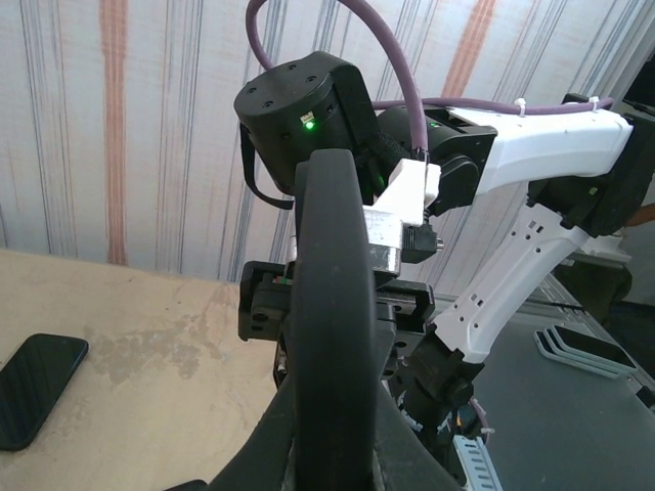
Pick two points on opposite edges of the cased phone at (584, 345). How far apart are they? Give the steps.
Physical size ≈ 15.6 cm
Edges: (553, 334), (633, 363)
Size in the image = √((633 - 553)² + (363 - 334)²) = 85 px
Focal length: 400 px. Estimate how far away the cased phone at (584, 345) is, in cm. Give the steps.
Distance from the camera = focal length × physical size / size in the image = 400 × 15.6 / 85 = 73.4 cm
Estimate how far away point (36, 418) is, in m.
0.433
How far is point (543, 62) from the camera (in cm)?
64.0
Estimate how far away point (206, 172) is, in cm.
69.0
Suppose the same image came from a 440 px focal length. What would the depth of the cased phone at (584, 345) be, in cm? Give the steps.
Distance from the camera = focal length × physical size / size in the image = 440 × 15.6 / 85 = 80.8 cm
